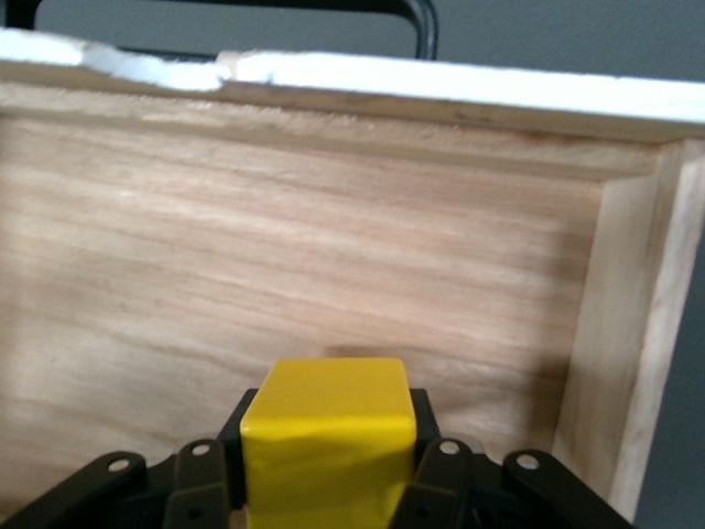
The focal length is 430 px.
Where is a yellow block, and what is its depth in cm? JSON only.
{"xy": [328, 423], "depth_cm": 10.9}
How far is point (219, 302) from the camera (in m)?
0.212
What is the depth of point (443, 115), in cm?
13.7
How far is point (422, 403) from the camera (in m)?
0.145
